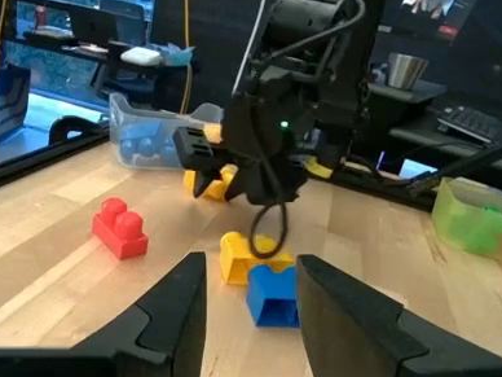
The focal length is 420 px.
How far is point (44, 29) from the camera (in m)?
2.443
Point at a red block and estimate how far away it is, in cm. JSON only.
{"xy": [117, 223], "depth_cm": 41.7}
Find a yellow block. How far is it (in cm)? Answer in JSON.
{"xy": [238, 261], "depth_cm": 40.7}
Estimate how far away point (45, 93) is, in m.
3.544
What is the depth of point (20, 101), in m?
2.957
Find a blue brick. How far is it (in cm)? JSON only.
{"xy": [272, 289], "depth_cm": 36.4}
